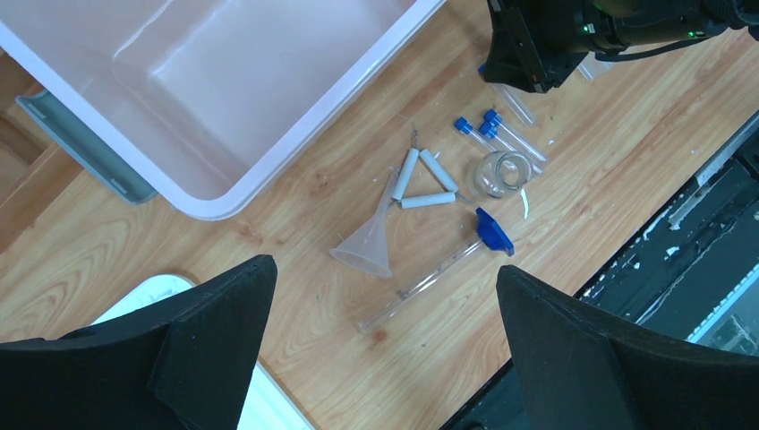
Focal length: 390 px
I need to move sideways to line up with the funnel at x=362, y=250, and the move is 2.4 centimetres to the left.
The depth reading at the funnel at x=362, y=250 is 36.1 centimetres.
